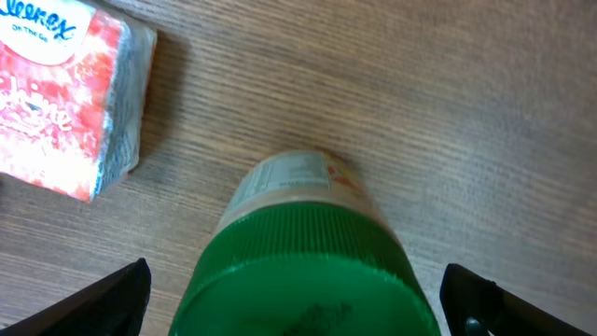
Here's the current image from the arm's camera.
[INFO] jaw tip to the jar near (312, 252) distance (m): 0.033
